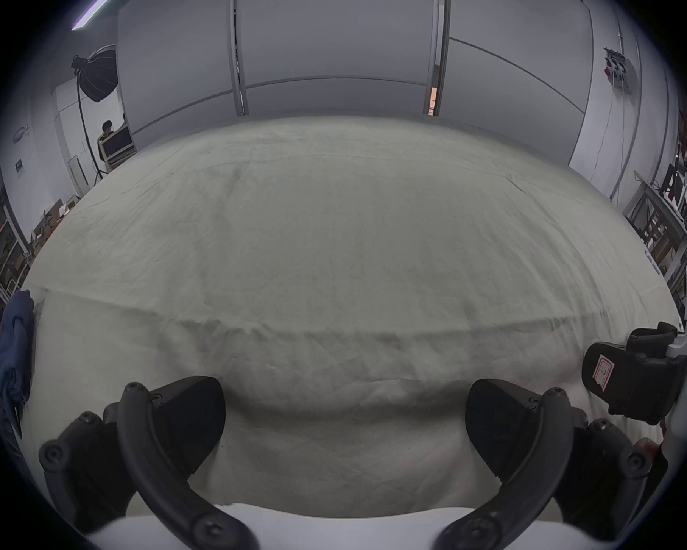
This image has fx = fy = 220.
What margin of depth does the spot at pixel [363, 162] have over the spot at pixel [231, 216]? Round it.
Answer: In this image, the spot at pixel [363, 162] is behind the spot at pixel [231, 216] by roughly 6 cm.
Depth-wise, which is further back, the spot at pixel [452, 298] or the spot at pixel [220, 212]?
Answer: In this photo, of the spot at pixel [452, 298] and the spot at pixel [220, 212], the more distant one is the spot at pixel [220, 212].
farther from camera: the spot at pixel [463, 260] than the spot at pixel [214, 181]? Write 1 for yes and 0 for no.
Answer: 0
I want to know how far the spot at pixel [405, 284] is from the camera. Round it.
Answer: The spot at pixel [405, 284] sits 10 cm from the camera.
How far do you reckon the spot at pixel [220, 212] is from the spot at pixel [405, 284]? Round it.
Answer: Going straight from the spot at pixel [220, 212] to the spot at pixel [405, 284] covers 14 cm.
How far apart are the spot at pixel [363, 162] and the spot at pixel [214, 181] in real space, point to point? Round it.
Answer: The actual distance between the spot at pixel [363, 162] and the spot at pixel [214, 181] is close to 15 cm.
